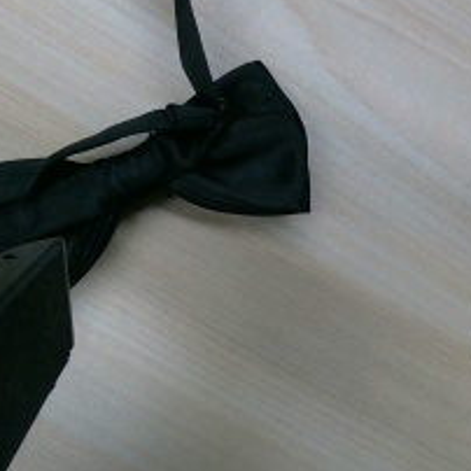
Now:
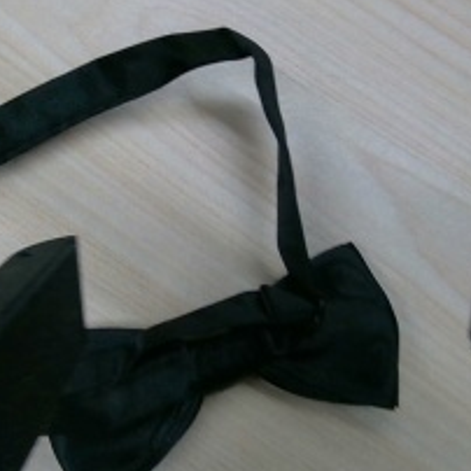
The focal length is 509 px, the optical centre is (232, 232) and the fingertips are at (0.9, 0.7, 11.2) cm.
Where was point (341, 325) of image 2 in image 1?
[249, 139]
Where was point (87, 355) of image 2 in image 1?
out of view
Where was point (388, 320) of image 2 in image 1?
[297, 135]
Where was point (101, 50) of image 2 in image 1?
out of view
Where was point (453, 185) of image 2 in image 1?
[361, 2]
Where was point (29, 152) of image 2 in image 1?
out of view
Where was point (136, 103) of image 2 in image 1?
out of view
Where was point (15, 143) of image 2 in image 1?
out of view
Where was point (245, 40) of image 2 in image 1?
out of view
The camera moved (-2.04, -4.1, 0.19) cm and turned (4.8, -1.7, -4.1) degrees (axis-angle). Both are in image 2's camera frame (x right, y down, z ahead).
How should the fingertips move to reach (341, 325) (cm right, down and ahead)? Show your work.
In image 1: (249, 139)
Lens distortion: small
With the camera's turn undone = (249, 139) rotated by (-4.8, 1.7, 4.1) degrees = (269, 184)
Parallax in y = 184 − 325 = -141 px
Pixels from centre = 184 − 232 = -48 px
Depth = (focal length × move down − pixels from centre × move ahead) ÷ parallax = (509 × (-4.1) − (-48) × 0.19) ÷ (-141) = (-2086.9 − (-9.12)) ÷ (-141) = -2077.78 ÷ (-141) = 14.7 cm
Right of the camera = (x − centre x) × depth ÷ focal length = (341 − 232) × 14.7 ÷ 509 = 3.1 cm
Down from the camera = (y − centre y) × depth ÷ focal length = (325 − 232) × 14.7 ÷ 509 = 2.7 cm
Offset = (right, down, depth) − fingertips = (3.1, 2.7, 14.7) − (0.9, 0.7, 11.2) = (2.2, 2.0, 3.5) cm
Between the fingers? no
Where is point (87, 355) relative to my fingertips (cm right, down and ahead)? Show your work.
In image 1: out of view, so can't triangulate
Estimated depth ≈ 14.7 cm
Right of the camera = (x − centre x) × depth ÷ focal length = (87 − 232) × 14.7 ÷ 509 = -4.2 cm
Down from the camera = (y − centre y) × depth ÷ focal length = (355 − 232) × 14.7 ÷ 509 = 3.6 cm
Offset = (right, down, depth) − fingertips = (-4.2, 3.6, 14.7) − (0.9, 0.7, 11.2) = (-5.1, 2.9, 3.5) cm
Between the fingers? no
